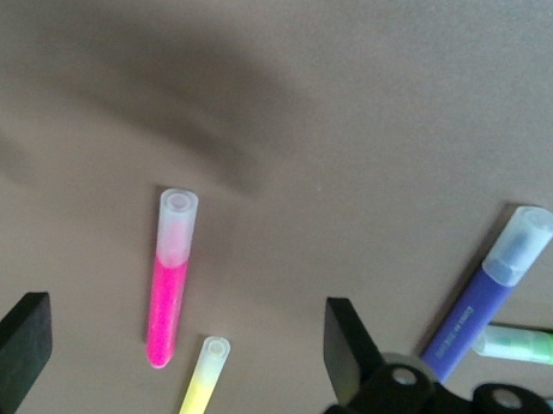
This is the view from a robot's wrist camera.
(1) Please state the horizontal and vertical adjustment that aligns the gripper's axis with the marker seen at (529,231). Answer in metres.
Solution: 0.136 metres to the right, 0.028 metres up
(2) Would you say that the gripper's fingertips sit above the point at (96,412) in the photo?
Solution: yes
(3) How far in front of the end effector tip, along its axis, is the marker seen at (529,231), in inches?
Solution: about 0.9 inches
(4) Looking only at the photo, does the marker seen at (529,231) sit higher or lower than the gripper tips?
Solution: higher
